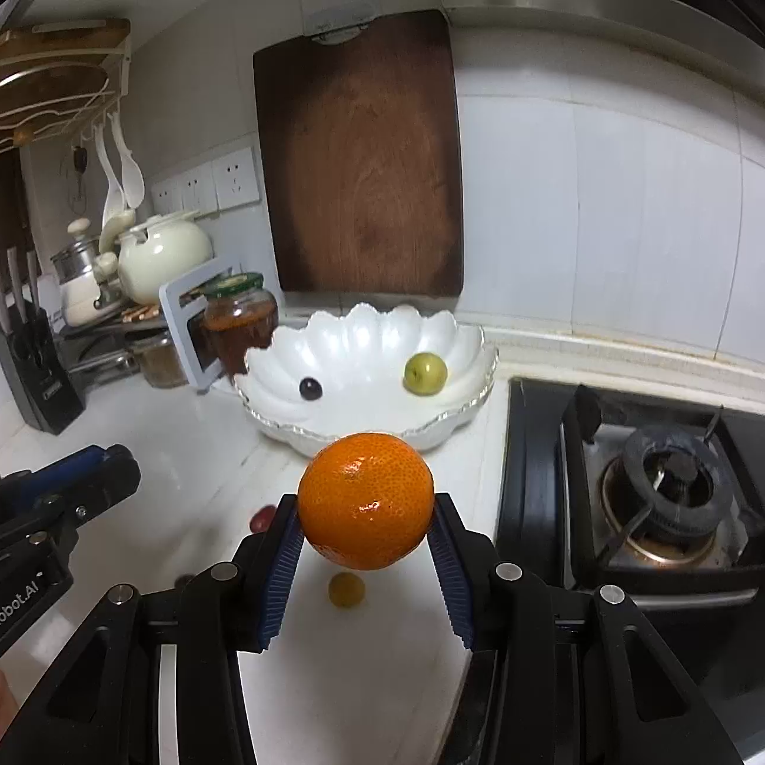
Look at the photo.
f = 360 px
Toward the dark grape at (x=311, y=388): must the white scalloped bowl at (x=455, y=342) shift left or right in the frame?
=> left
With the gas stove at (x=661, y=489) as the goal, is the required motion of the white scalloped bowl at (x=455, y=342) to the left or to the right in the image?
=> right
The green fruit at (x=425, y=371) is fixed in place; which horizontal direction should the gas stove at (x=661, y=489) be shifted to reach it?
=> left
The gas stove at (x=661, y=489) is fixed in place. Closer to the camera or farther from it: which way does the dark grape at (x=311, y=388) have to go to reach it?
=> closer
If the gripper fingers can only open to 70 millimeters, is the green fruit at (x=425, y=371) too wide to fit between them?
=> Nope
